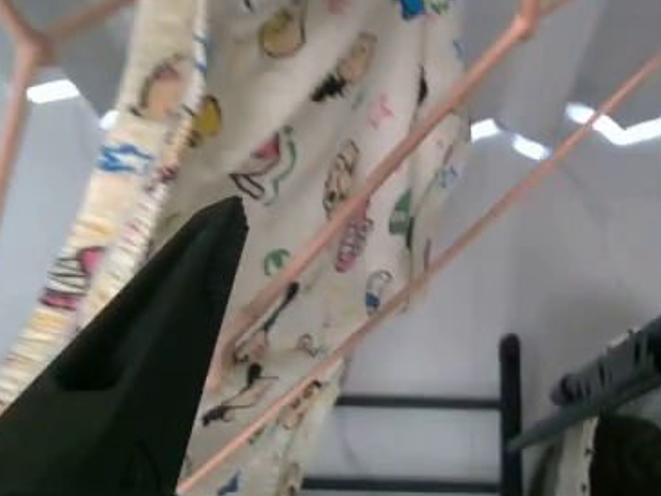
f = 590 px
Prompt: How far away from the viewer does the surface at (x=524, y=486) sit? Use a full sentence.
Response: In this image, the depth of the surface at (x=524, y=486) is roughly 1.032 m.

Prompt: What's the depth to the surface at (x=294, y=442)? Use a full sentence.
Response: The distance between the camera and the surface at (x=294, y=442) comes out to 0.556 m.

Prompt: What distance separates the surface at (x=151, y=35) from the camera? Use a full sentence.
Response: Along the camera's viewing axis, the surface at (x=151, y=35) is 0.224 m out.

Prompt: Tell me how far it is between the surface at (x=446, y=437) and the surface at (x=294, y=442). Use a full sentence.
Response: The 3D distance between the surface at (x=446, y=437) and the surface at (x=294, y=442) comes to 0.661 m.

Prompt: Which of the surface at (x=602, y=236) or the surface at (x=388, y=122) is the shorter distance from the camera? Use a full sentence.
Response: Looking at the surface at (x=602, y=236) and the surface at (x=388, y=122), the camera sits closer to the surface at (x=388, y=122).

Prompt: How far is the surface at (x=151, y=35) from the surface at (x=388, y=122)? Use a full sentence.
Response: The Euclidean distance from the surface at (x=151, y=35) to the surface at (x=388, y=122) measures 0.186 m.

